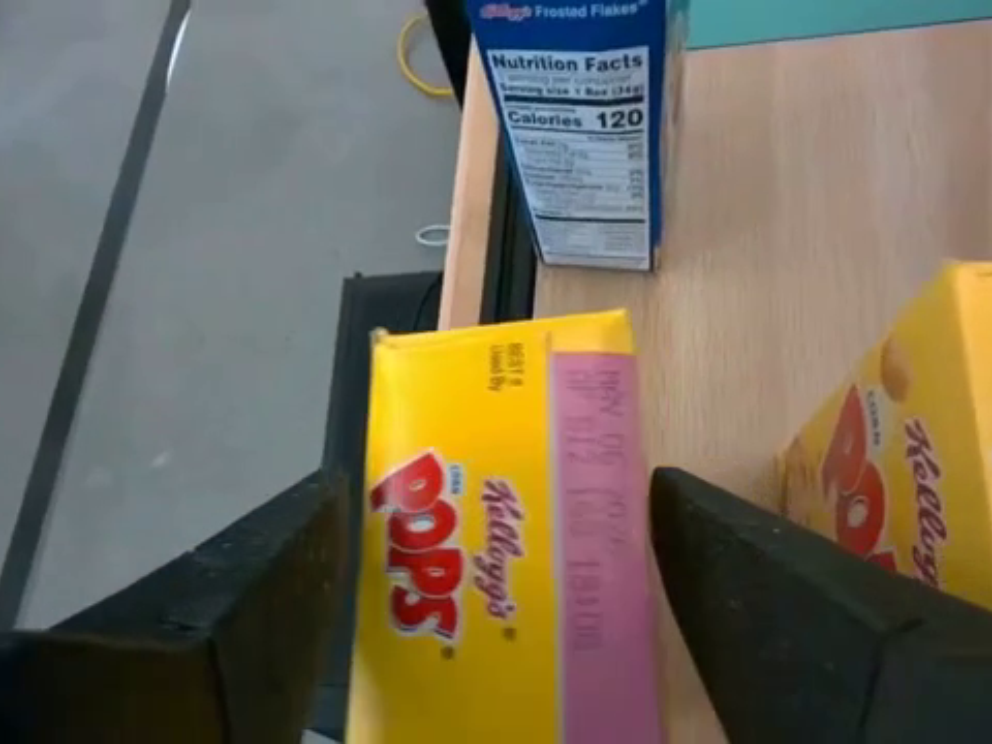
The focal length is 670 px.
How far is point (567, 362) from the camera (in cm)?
9.7
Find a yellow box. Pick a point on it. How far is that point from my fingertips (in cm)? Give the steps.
Where the fingertips would meet: at (501, 495), depth ~ 11.0 cm
Yellow box: at (505, 600), depth ~ 8.7 cm
Forward = object depth - fingertip depth = 8.7 - 11.0 = -2.3 cm
Right of the fingertips ~ -0.2 cm
Down from the fingertips ~ 1.0 cm
Straight-line distance = sqrt(forward**2 + right**2 + down**2) = sqrt((-2.3)**2 + (-0.2)**2 + 1.0**2) = 2.5 cm
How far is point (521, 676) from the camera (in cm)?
8.4
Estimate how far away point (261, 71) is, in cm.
162.7
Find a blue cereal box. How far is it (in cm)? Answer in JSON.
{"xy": [583, 58], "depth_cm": 14.5}
